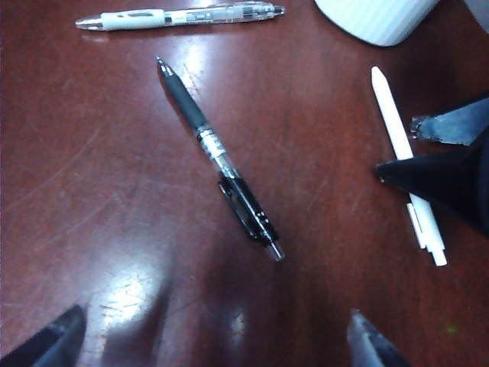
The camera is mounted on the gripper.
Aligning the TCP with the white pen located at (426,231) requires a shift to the right.
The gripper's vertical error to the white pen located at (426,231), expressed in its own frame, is 5.8 centimetres down.
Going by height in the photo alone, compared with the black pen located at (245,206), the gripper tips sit lower.
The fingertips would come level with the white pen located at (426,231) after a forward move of 12.1 centimetres.
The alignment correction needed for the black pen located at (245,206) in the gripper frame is 0.5 centimetres right and 3.3 centimetres down.
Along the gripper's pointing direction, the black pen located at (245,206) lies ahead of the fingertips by 11.1 centimetres.
